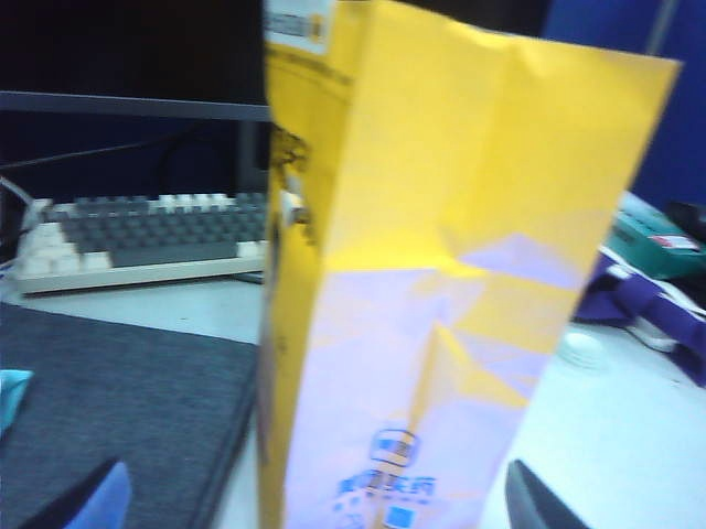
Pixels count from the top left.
> What is the distance that the fingertips are from the bag near (455,160)? No need to be exact.
0.10 metres
